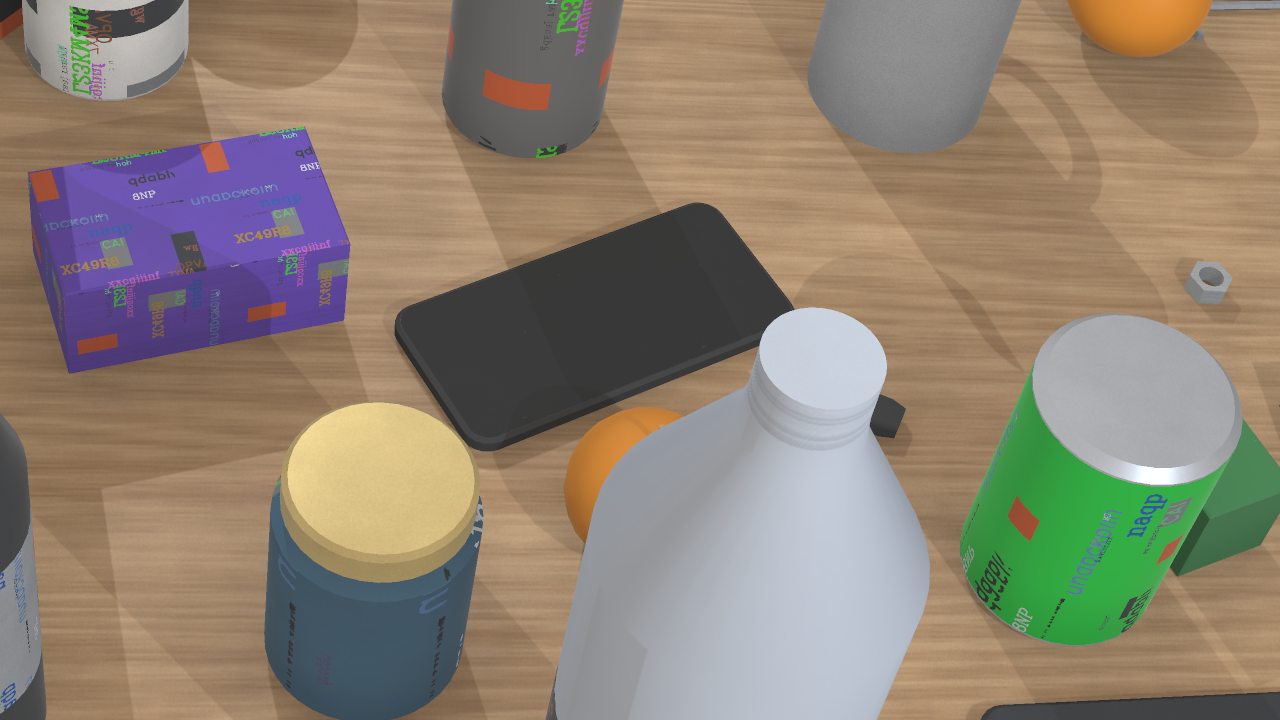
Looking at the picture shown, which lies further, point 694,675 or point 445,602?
point 445,602

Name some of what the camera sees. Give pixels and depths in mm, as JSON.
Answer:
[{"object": "can", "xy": [1098, 478], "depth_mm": 831}, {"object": "jar", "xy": [371, 561], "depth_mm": 770}]

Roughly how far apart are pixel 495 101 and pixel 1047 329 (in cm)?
24.2

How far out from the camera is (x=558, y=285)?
972 millimetres

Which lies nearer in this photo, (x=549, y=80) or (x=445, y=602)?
(x=445, y=602)

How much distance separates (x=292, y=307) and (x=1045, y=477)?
0.955 ft

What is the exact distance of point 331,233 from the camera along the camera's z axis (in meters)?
0.92

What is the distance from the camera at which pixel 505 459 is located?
92.6 cm

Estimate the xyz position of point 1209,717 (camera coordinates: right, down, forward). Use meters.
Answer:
(0.205, 0.128, 0.890)

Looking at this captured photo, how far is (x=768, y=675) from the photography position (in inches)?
23.70

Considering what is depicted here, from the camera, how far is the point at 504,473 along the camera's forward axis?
0.92m

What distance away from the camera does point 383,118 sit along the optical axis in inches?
40.37

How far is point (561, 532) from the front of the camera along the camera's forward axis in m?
0.91

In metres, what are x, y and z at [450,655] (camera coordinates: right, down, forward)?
(-0.064, 0.100, 0.838)

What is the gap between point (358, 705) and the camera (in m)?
0.83

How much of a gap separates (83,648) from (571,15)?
0.30 metres

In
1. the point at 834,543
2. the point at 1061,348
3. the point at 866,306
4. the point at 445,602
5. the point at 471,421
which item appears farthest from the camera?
the point at 866,306

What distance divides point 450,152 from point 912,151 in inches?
7.79
